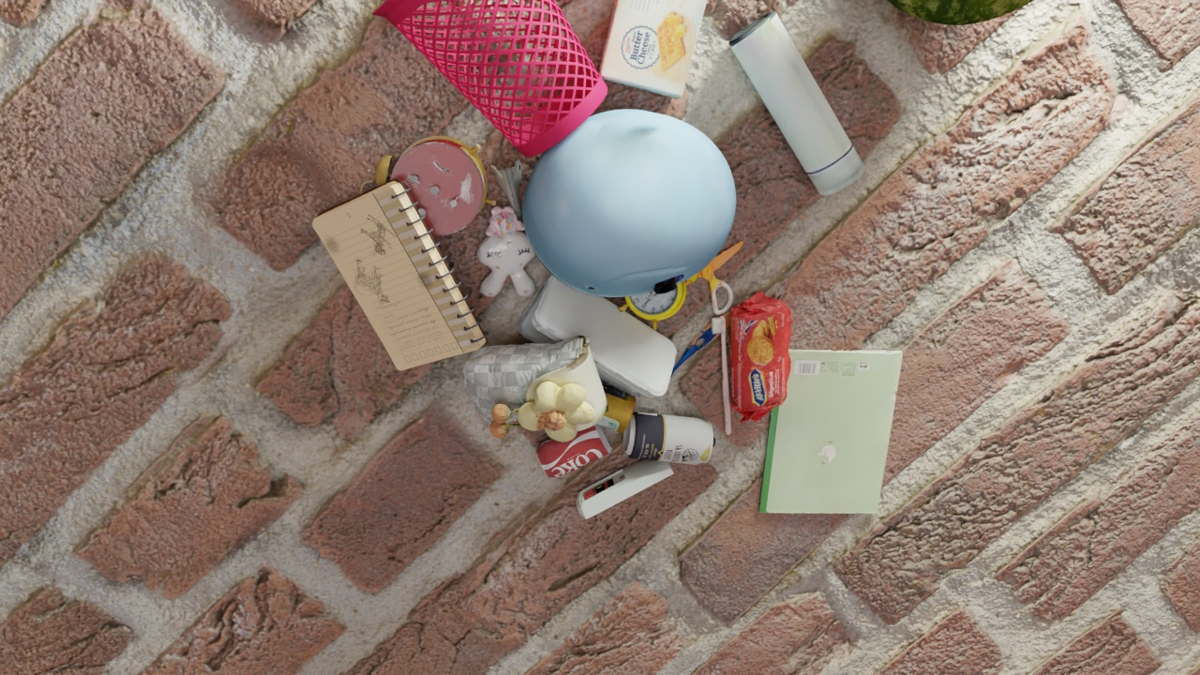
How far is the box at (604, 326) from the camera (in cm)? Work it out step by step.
Opposite edges: (531, 301), (670, 378)
Actual size across the line of sight: about 21.3 cm
Size in pixels = sqrt((670 - 531)^2 + (378 - 301)^2) = 159 px
Focal length: about 860 px
Depth = focal length * actual size / size in pixels = 860 * 21.3 / 159 = 115.2 cm
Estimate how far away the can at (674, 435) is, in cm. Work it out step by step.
Opposite edges: (624, 435), (715, 442)
Actual size across the line of sight: about 12.6 cm
Size in pixels = sqrt((715 - 624)^2 + (442 - 435)^2) = 91 px
Depth = focal length * actual size / size in pixels = 860 * 12.6 / 91 = 119.1 cm
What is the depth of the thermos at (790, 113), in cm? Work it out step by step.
Opposite edges: (750, 24), (845, 187)
Actual size across the line of sight: about 23.4 cm
Size in pixels = sqrt((845 - 750)^2 + (187 - 24)^2) = 189 px
Depth = focal length * actual size / size in pixels = 860 * 23.4 / 189 = 106.5 cm
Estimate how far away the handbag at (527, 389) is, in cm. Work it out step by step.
Opposite edges: (466, 389), (604, 389)
Actual size across the line of sight: about 17.0 cm
Size in pixels = 604 - 466 = 138 px
Depth = focal length * actual size / size in pixels = 860 * 17.0 / 138 = 105.9 cm
